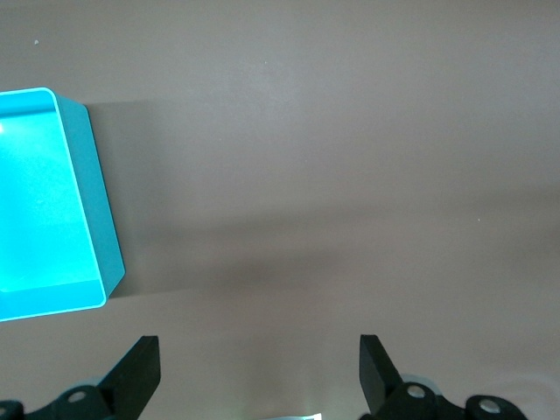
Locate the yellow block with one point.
not visible

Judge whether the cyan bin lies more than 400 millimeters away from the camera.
yes

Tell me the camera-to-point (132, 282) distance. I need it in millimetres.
approx. 606 millimeters

